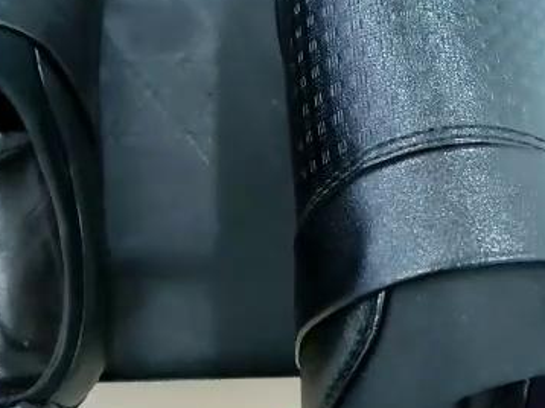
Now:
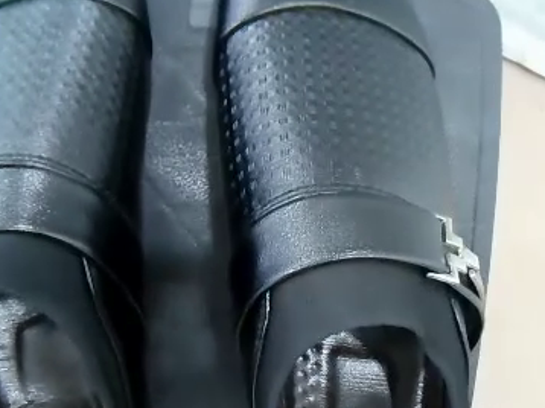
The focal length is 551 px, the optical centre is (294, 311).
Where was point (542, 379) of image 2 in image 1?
hidden
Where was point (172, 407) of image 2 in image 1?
[136, 260]
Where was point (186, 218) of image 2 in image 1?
[147, 71]
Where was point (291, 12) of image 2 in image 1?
out of view
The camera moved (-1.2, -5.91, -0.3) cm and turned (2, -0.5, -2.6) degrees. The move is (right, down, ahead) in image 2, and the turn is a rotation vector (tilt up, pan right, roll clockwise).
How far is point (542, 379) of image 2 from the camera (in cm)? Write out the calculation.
Same point in image 1: hidden, so can't triangulate
Depth by eye ≈ 33.3 cm
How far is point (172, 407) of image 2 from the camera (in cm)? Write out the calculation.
Same point in image 1: (136, 260)
Lens distortion: small
With the camera's turn undone = (136, 260) rotated by (-2, 0.5, 2.6) degrees = (144, 272)
Shift in y = 272 − 407 = -135 px
Pixels from centre = 272 − 311 = -39 px
Depth = (focal length × move down − pixels from centre × move ahead) / shift = (551 × (-5.91) − (-39) × (-0.3)) / (-135) = (-3256.41 − 11.7) / (-135) = -3268.11 / (-135) = 24.2 cm
